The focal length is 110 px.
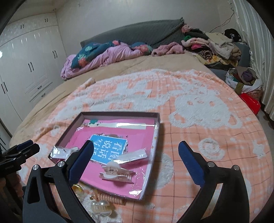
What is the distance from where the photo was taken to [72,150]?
0.798 feet

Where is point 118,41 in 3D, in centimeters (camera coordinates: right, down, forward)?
(-31.4, -122.6, 149.6)

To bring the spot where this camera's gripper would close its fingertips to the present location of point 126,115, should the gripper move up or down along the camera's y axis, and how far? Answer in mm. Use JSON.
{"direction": "up", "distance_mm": 27}

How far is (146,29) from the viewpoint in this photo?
1.44m

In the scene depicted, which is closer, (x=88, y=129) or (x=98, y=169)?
(x=98, y=169)

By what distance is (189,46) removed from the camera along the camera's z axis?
1169mm

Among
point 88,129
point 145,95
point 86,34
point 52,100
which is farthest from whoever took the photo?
point 86,34

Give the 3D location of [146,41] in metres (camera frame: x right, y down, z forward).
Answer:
(0.186, -1.269, 1.559)

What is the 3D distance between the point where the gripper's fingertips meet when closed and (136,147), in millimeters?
137

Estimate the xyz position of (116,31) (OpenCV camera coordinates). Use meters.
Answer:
(-0.382, -1.561, 1.570)

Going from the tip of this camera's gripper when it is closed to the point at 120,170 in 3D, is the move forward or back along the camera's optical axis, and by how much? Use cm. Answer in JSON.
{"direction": "forward", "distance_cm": 5.3}

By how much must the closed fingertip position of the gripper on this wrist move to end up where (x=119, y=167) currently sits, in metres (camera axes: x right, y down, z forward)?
(-0.034, 0.071, 0.057)

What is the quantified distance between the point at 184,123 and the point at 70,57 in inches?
76.67

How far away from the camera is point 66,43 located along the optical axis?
1.91m

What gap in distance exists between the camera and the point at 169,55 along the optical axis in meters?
1.07

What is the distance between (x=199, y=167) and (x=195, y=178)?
1.1 cm

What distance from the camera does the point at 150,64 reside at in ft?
2.88

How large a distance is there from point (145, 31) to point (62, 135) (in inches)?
77.73

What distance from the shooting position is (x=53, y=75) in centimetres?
185.7

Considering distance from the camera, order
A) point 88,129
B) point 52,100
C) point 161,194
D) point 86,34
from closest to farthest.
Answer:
point 161,194
point 88,129
point 52,100
point 86,34

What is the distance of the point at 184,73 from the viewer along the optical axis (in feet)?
1.84

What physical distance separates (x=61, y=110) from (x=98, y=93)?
266 mm

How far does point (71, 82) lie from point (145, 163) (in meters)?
1.34

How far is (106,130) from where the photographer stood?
1.057 feet

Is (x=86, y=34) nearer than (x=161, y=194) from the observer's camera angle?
No

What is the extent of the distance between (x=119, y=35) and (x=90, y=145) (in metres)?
2.13

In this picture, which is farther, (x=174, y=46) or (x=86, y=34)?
(x=86, y=34)
